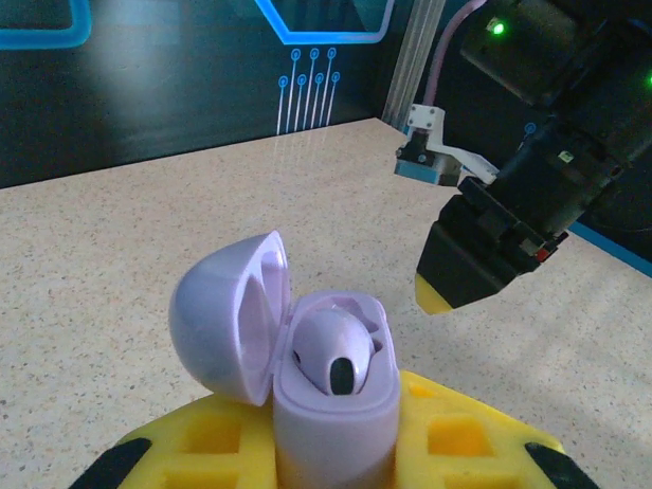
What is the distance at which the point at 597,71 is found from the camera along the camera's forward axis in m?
0.23

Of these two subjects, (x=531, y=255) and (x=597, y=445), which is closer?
(x=531, y=255)

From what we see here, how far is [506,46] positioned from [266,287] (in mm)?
229

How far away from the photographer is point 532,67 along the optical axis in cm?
23.4

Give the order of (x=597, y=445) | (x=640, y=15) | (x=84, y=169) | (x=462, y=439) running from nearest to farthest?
(x=462, y=439)
(x=640, y=15)
(x=597, y=445)
(x=84, y=169)

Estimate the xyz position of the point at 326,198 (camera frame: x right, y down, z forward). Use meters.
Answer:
(0.001, -0.062, 0.553)

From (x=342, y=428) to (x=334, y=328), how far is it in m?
0.01

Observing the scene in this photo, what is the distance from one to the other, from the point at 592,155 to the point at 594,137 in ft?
0.04

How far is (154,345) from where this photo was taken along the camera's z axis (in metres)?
0.34

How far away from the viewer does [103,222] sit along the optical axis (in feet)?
1.43

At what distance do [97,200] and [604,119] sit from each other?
0.48 meters

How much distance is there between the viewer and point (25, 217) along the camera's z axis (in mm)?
421

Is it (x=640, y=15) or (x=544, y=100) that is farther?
(x=544, y=100)

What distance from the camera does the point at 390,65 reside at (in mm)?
766

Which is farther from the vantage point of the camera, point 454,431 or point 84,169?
point 84,169

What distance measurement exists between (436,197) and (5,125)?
1.743ft

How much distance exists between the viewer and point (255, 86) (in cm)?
59.8

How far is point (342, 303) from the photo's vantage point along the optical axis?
9.1 centimetres

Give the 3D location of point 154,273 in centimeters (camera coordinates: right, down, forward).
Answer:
(-16.5, 2.8, 39.5)

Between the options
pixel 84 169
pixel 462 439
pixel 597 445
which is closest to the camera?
pixel 462 439

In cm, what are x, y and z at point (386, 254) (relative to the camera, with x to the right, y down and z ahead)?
(7.1, 1.2, 48.4)

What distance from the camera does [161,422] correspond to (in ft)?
0.22

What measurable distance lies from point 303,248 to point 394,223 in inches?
5.46
